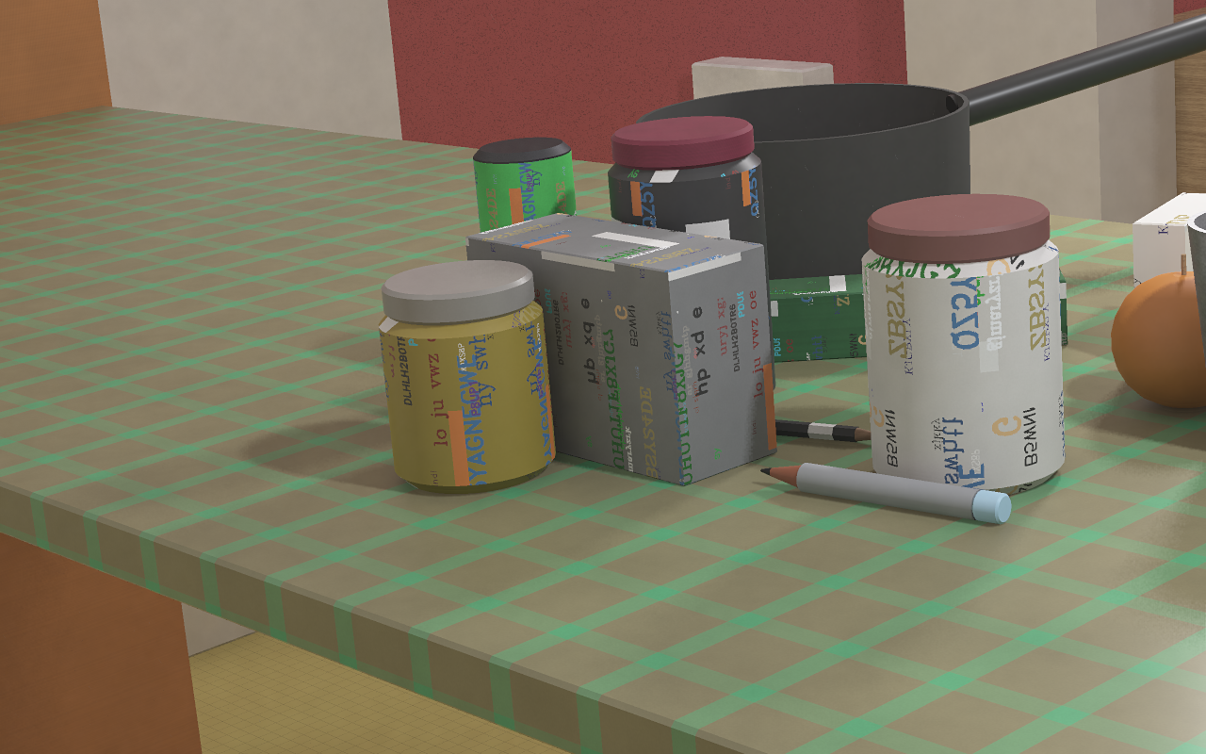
If I'm looking through this camera, how far away is the surface at x=1176, y=323 in centimetres? Number only.
=> 113.4
What's the z-distance of the jar at x=964, y=342 from the camera in centimetres? Number only.
=> 103.7
At what distance from the camera does the box at x=648, y=342 appear in centimetres? Number only.
=> 110.7
